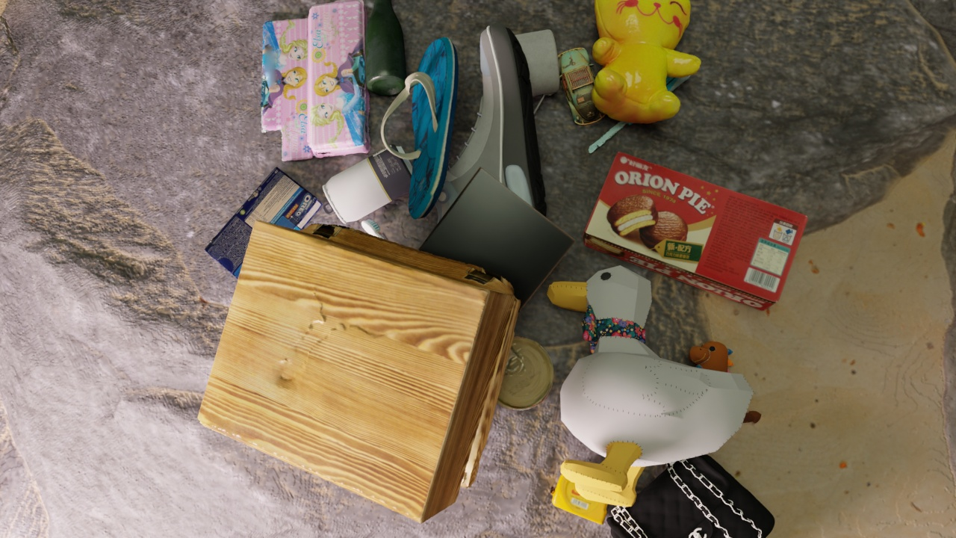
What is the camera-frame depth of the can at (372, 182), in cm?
89.6
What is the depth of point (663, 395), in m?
0.69
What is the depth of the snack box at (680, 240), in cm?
83.2
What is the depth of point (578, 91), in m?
0.88
